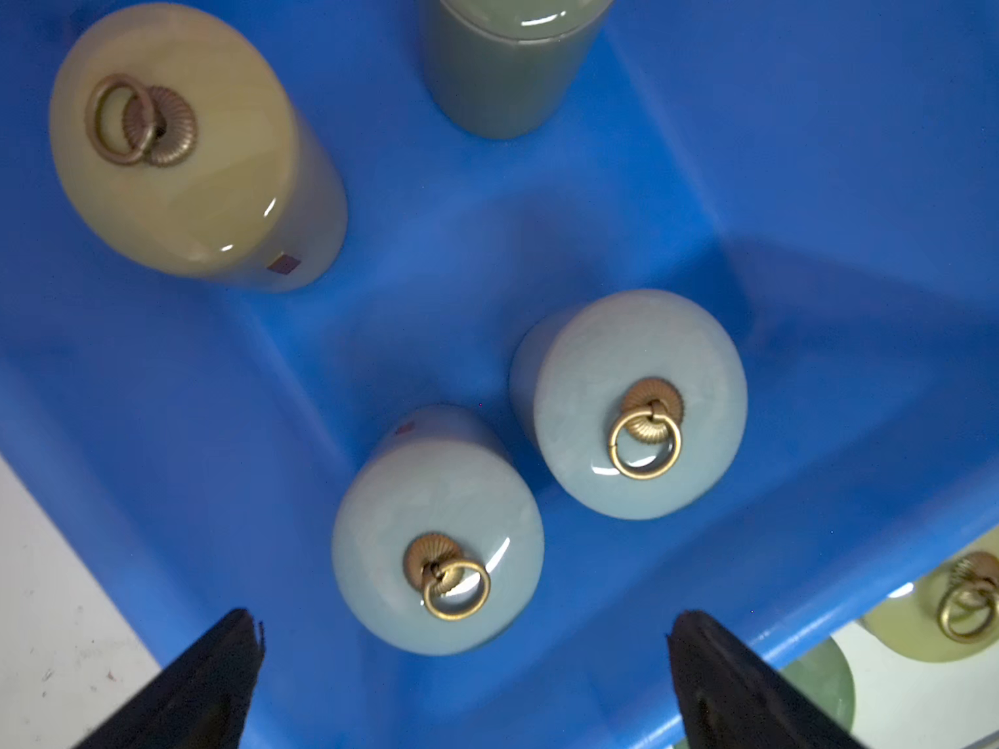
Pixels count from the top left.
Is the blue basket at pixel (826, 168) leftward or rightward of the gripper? right
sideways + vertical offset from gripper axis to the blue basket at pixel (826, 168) right: 0.145 m, up: 0.082 m
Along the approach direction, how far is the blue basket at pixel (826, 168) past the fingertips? around 0.132 m
